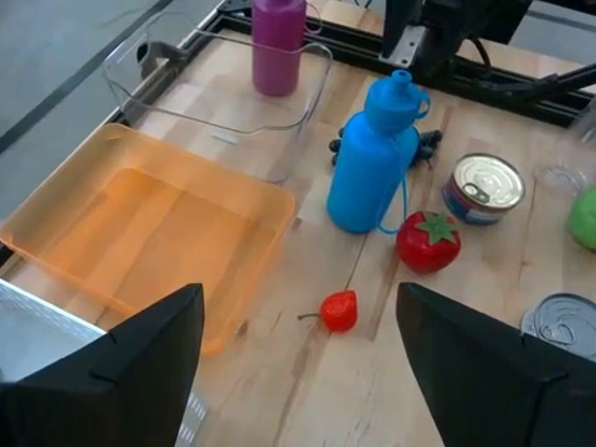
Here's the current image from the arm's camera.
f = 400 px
> the camera and the surface at x=513, y=211 more than 30 cm apart? Answer yes or no.
yes
> For the surface at x=551, y=171 and the surface at x=6, y=239, whose distance to the camera is larger? Answer in a sentence.
It would be the surface at x=551, y=171.
> closest to cam between the surface at x=217, y=29 and the surface at x=468, y=232? Answer in a sentence.
The surface at x=468, y=232 is closest.
